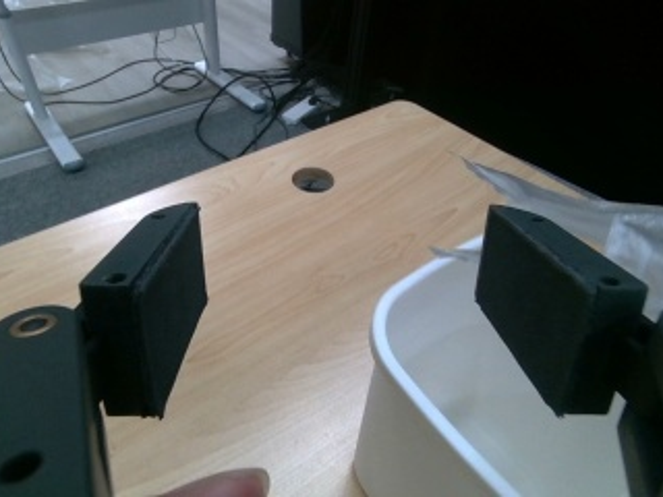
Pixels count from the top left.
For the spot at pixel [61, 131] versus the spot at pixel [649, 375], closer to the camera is the spot at pixel [649, 375].
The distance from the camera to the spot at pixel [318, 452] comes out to 30.2 centimetres.
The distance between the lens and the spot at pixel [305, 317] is 38.0 centimetres.
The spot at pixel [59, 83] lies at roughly 184.8 centimetres from the camera.
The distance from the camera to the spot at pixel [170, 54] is 213.9 centimetres.
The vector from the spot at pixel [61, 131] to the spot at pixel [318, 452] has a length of 166.2 centimetres.
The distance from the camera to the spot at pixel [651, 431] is 7.0 centimetres.
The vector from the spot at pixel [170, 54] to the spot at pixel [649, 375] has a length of 242.4 centimetres.
